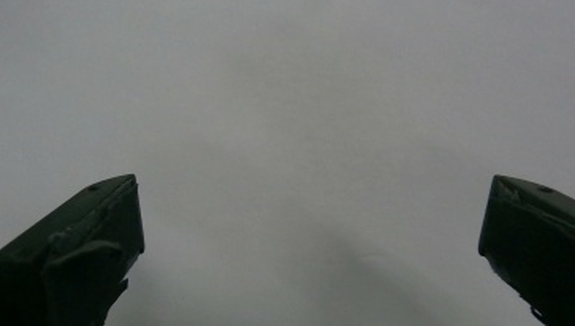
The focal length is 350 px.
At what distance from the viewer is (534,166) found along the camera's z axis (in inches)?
6.17

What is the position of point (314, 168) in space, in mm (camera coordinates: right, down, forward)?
(12, 3, 155)

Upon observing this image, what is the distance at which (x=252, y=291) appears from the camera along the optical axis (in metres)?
0.136

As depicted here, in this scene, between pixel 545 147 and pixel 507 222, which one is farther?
pixel 545 147

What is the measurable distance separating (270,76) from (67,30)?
11.3cm

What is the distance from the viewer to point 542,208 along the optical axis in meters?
0.071

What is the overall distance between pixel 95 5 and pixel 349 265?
0.623ft

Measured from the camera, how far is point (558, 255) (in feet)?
0.220

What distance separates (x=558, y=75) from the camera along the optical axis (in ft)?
0.571

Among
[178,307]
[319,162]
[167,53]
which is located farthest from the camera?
[167,53]

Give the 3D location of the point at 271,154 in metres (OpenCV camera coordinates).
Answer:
(-0.007, -0.004, 0.157)

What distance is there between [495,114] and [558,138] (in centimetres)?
2.9

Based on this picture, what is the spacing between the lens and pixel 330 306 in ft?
0.441

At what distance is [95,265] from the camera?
0.066 m

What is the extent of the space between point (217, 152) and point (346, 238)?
6.8 centimetres

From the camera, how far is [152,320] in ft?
0.432

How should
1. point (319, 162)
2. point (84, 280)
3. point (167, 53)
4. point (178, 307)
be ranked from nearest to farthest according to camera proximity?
1. point (84, 280)
2. point (178, 307)
3. point (319, 162)
4. point (167, 53)

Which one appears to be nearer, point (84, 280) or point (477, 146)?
point (84, 280)

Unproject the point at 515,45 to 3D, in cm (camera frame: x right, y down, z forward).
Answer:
(11.7, -6.0, 18.0)

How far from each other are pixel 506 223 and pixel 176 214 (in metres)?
0.119

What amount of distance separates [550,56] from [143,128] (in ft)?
0.672

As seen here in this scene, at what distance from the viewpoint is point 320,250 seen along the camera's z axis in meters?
0.142
